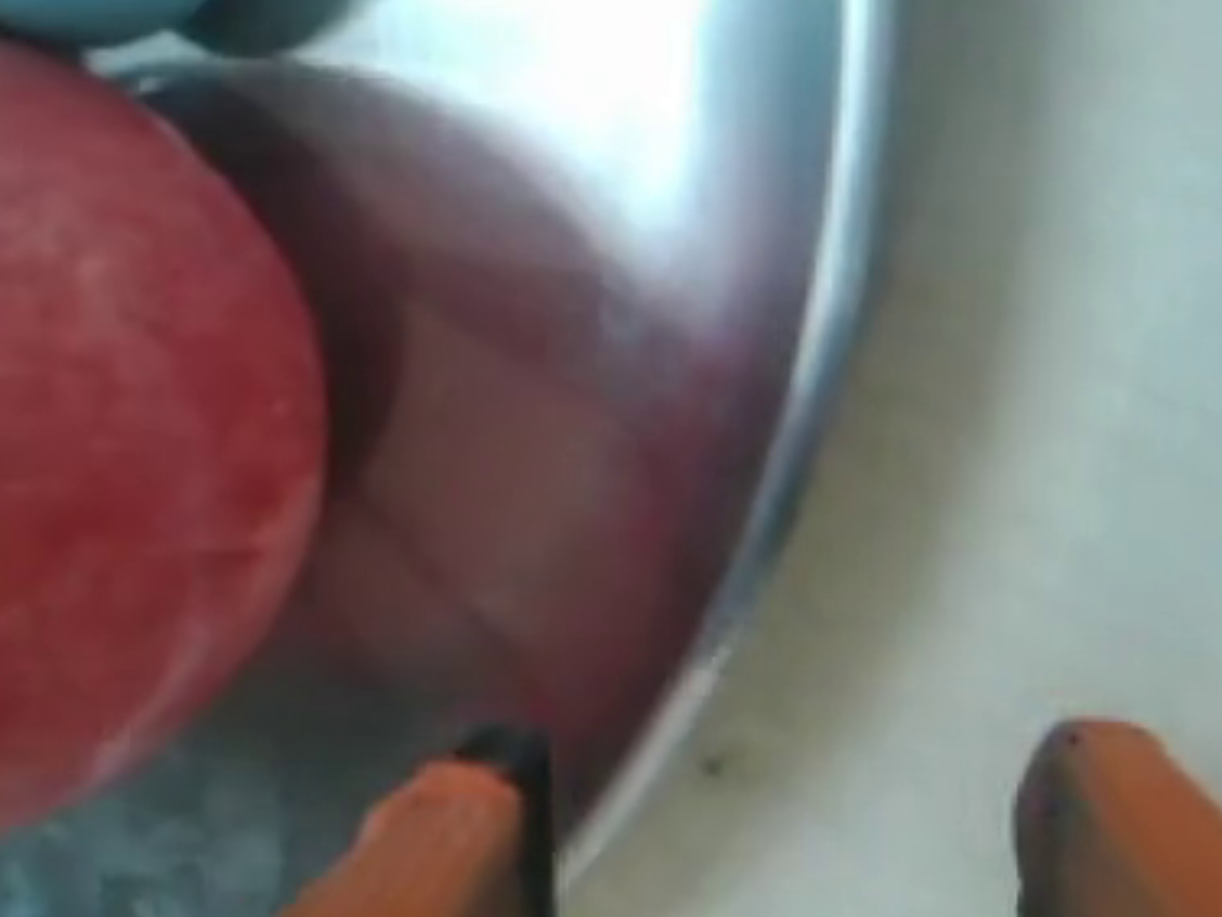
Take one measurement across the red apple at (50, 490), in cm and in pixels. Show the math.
Physical size ≈ 7.0 cm
Opposite edges: (50, 63), (50, 808)
Size in the image = 808 − 63 = 745 px
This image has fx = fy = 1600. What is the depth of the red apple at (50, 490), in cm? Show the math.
Depth = focal length × physical size / size in the image = 1600 × 7.0 / 745 = 15.0 cm
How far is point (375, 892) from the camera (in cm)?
8.9
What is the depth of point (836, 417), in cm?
16.2
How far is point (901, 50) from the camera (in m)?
0.152
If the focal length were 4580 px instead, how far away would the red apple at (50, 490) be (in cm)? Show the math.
Depth = focal length × physical size / size in the image = 4580 × 7.0 / 745 = 43.0 cm
